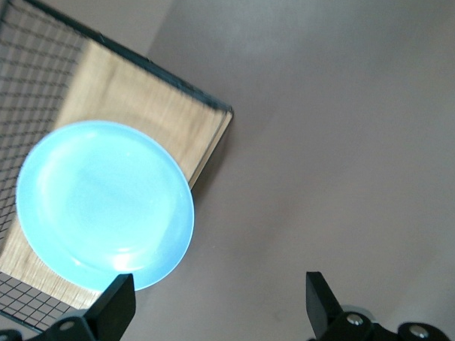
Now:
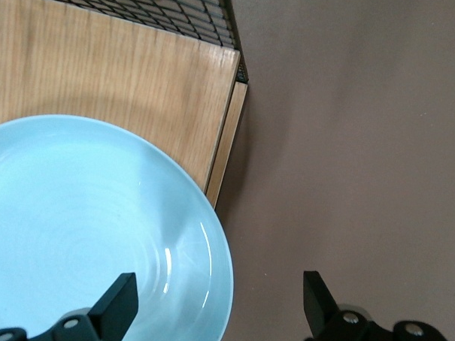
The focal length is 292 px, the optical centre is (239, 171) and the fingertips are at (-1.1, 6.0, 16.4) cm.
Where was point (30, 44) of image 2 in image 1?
[111, 78]
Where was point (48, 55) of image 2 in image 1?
[119, 87]
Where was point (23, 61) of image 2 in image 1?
[104, 86]
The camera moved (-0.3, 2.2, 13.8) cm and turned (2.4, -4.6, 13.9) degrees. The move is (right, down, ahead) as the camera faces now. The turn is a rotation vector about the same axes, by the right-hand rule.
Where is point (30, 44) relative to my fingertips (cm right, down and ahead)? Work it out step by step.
In image 1: (111, 78)
Lens distortion: small
Corrected for the turn = (111, 78) rotated by (-2.4, 4.6, -13.9) degrees = (123, 123)
Parallax in x = 123 - 30 = 93 px
Pixels from centre = 123 - 239 = -116 px
Depth = (focal length * move right - pixels from centre * move ahead) / parallax = (292 * (-0.3) - (-116) * 13.8) / 93 = (-87.6 - (-1600.8)) / 93 = 1513.2 / 93 = 16.3 cm
Right of the camera ≈ -11.8 cm
Down from the camera ≈ -7.2 cm
From the fingertips = (right, down, depth) - fingertips = (-11.8, -7.2, 16.3) - (-1.1, 6.0, 16.4) = (-10.7, -13.2, -0.1) cm
Would the fingertips close on that exact spot? no
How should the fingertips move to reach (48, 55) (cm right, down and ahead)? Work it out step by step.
In image 1: (119, 87)
Lens distortion: small
Corrected for the turn = (119, 87) rotated by (-2.4, 4.6, -13.9) degrees = (132, 129)
Parallax in x = 132 - 48 = 84 px
Pixels from centre = 132 - 239 = -107 px
Depth = (focal length * move right - pixels from centre * move ahead) / parallax = (292 * (-0.3) - (-107) * 13.8) / 84 = (-87.6 - (-1476.6)) / 84 = 1389 / 84 = 16.5 cm
Right of the camera ≈ -10.9 cm
Down from the camera ≈ -6.7 cm
From the fingertips = (right, down, depth) - fingertips = (-10.9, -6.7, 16.5) - (-1.1, 6.0, 16.4) = (-9.8, -12.7, 0.1) cm
Would the fingertips close on that exact spot? no
